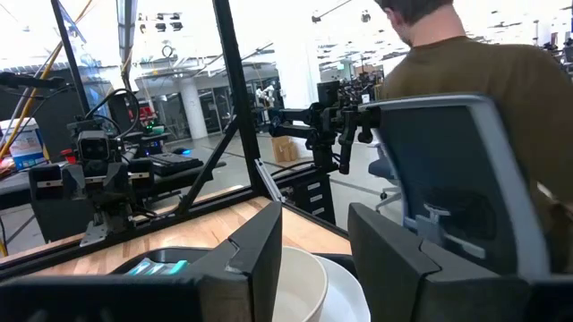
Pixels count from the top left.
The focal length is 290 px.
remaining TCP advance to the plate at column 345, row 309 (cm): 16.9
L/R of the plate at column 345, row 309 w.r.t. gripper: right
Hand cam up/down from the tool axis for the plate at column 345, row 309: down
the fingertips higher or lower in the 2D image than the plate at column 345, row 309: higher
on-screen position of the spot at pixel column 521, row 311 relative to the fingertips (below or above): below
